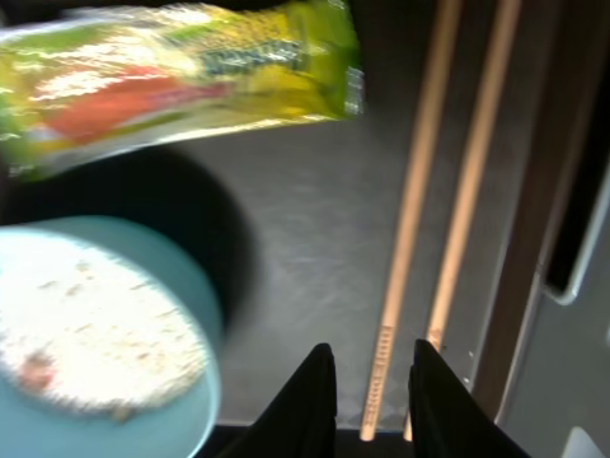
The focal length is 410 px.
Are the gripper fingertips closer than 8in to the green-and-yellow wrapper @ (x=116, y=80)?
Yes
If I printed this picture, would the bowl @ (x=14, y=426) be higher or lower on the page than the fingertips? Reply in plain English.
In the picture, the bowl @ (x=14, y=426) appears lower than the fingertips.
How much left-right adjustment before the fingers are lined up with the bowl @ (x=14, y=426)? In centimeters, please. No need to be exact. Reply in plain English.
The TCP must translate sideways to align with the bowl @ (x=14, y=426), by 15cm to the left.
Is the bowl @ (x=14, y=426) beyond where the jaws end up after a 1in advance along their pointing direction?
Yes
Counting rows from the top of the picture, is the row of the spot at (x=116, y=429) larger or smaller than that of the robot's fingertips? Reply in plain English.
The row number is larger for the spot at (x=116, y=429).
